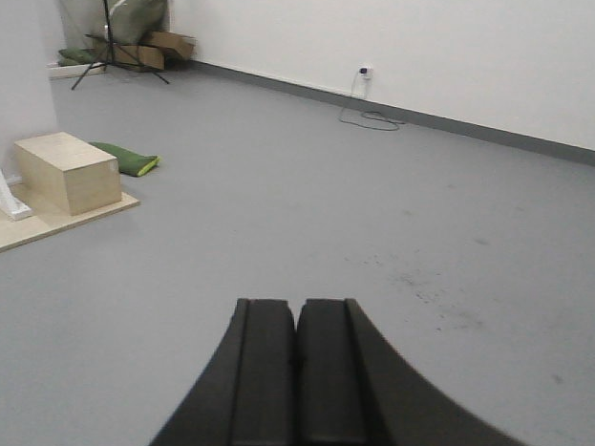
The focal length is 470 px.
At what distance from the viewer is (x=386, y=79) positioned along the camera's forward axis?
11.916 feet

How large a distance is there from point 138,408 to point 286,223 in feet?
3.435

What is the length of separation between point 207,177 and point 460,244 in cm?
129.0

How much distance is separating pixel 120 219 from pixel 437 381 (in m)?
1.405

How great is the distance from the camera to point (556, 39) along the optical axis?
286.9 centimetres

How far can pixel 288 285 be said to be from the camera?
1668 mm

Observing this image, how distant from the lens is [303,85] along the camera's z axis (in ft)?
13.462

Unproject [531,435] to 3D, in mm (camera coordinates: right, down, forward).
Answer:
(573, 519, 1189)

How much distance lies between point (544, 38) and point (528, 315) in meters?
2.088

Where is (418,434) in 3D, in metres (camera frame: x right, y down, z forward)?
(0.021, 0.036, 0.084)

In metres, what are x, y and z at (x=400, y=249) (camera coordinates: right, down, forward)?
(0.419, 0.108, 1.932)

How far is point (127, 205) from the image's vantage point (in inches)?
82.34

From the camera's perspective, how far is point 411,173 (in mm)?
2678

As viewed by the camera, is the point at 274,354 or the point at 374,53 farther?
the point at 374,53

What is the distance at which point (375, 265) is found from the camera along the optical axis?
1813 mm

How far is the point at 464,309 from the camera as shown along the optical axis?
5.285ft

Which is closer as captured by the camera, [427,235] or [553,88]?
[427,235]

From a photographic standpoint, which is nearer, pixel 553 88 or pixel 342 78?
pixel 553 88

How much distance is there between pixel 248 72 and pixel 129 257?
3.133 meters

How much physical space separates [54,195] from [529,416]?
1896 millimetres

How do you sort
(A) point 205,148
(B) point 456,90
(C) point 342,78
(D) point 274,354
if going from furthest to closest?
(C) point 342,78, (B) point 456,90, (A) point 205,148, (D) point 274,354

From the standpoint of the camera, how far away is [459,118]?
339.2cm

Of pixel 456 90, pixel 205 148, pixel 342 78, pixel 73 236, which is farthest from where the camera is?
pixel 342 78
